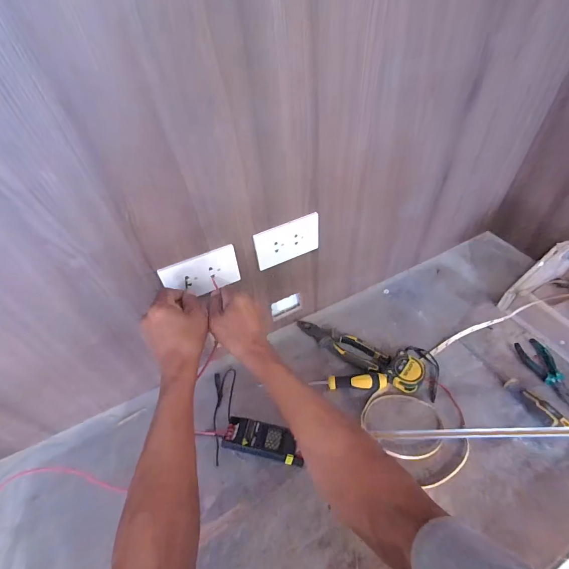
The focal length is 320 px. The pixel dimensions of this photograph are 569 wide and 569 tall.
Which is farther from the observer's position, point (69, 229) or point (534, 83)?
point (534, 83)

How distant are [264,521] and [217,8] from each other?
0.67 m

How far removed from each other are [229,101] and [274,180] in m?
0.12

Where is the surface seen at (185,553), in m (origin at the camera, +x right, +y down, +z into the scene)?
(-0.097, 0.264, 0.310)

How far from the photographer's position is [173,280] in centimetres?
48.8

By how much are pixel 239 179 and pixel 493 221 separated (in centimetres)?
73.7

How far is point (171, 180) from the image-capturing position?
39.7cm

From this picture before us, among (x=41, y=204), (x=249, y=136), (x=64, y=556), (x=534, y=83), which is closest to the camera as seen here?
(x=41, y=204)

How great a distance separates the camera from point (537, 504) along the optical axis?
47.5 centimetres

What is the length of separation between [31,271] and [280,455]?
0.45 metres

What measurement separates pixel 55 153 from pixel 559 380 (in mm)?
843

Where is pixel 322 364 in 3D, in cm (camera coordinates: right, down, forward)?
(8.0, 16.5, 65.7)

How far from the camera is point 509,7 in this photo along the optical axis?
457 mm

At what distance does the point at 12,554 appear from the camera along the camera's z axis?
488 millimetres

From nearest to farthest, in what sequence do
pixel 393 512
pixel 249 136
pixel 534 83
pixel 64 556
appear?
pixel 393 512, pixel 249 136, pixel 64 556, pixel 534 83

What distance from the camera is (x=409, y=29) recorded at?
0.41 meters

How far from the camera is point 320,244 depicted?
603 mm

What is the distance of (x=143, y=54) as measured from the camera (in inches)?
12.13

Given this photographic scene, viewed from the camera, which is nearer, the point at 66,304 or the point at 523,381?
the point at 66,304

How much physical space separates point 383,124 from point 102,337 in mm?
556

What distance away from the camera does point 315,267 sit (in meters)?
0.64

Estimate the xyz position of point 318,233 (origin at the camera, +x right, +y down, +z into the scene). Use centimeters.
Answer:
(6.1, -9.1, 56.6)

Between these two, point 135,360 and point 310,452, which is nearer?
point 310,452
